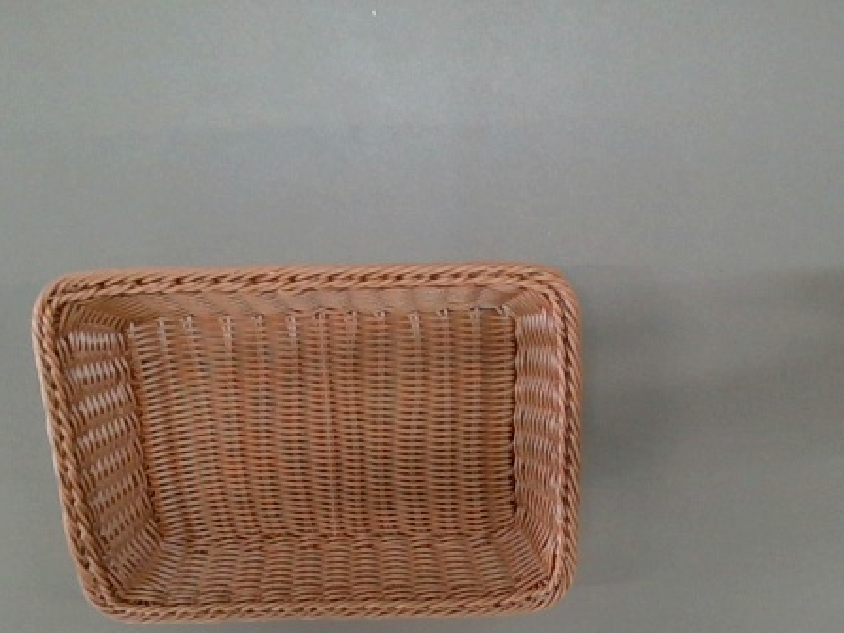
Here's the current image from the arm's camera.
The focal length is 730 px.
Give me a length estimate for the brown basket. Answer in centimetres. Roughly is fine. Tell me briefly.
Measured along its longest side, the brown basket is about 34 centimetres.
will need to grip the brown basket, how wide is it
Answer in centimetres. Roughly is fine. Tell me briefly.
To fit around the brown basket, the fingers should spread 24 centimetres.
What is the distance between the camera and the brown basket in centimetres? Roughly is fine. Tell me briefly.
The distance between the lens and the brown basket is 53 centimetres.
